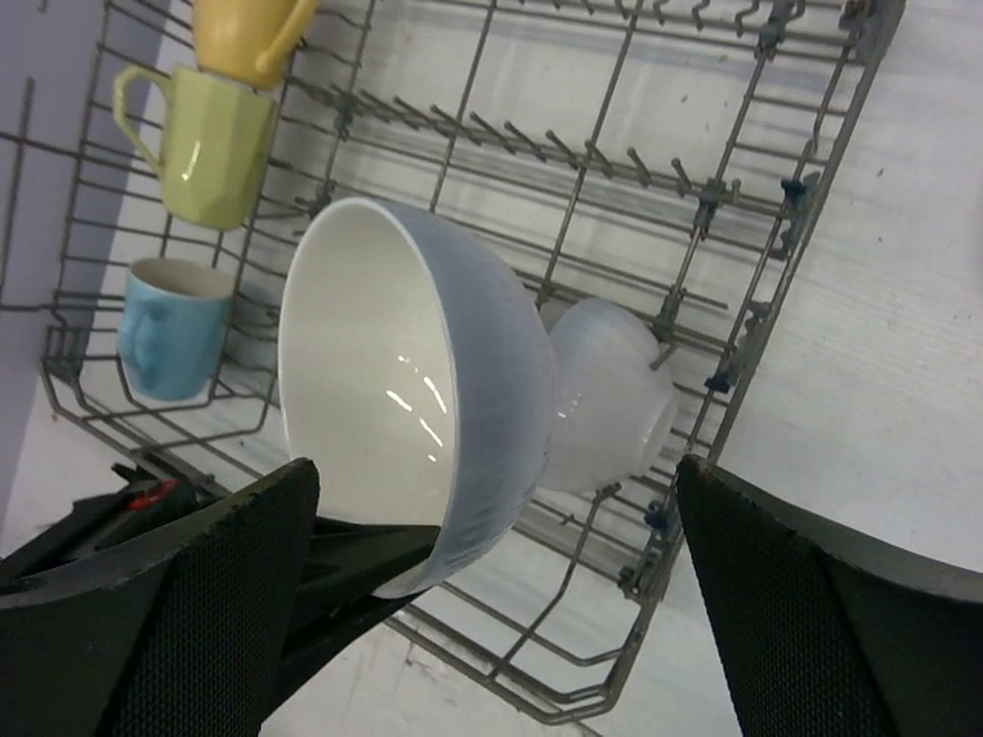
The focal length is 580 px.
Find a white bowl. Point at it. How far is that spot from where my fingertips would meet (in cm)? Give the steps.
Where the fingertips would meet: at (491, 448), depth ≈ 14.9 cm
White bowl: at (415, 399), depth ≈ 22.1 cm
Ahead = object depth - fingertip depth = 22.1 - 14.9 = 7.2 cm
Right of the fingertips ≈ -2.9 cm
Down from the fingertips ≈ -1.0 cm
Straight-line distance = √(ahead² + right² + down²) = √(7.2² + (-2.9)² + (-1.0)²) = 7.8 cm
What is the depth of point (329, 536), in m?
0.194
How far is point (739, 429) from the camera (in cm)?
39.1
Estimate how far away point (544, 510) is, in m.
0.449
